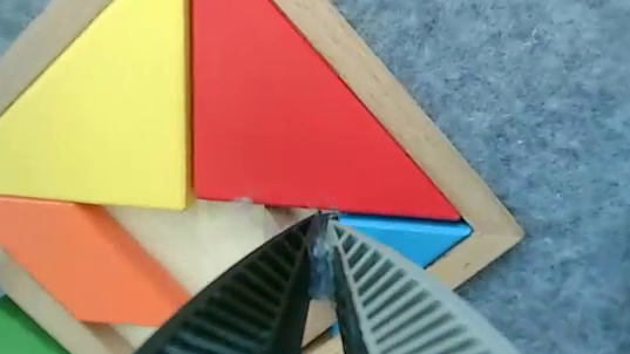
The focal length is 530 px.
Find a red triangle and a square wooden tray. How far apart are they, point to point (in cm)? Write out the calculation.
Red triangle: at (275, 115), depth ≈ 13.0 cm
Square wooden tray: at (333, 45), depth ≈ 12.6 cm
Difference in the image plane ≈ 2.2 cm
Depth difference = 13.0 - 12.6 = 0.4 cm
Distance = √(difference in the image plane² + depth difference²) = √(2.2² + 0.4²) = 2.2 cm
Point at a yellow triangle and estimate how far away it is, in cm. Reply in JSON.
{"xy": [110, 115], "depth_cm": 13.3}
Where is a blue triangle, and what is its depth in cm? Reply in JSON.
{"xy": [404, 235], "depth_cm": 13.5}
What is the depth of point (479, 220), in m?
0.134
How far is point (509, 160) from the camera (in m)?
0.139
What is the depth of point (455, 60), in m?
0.133
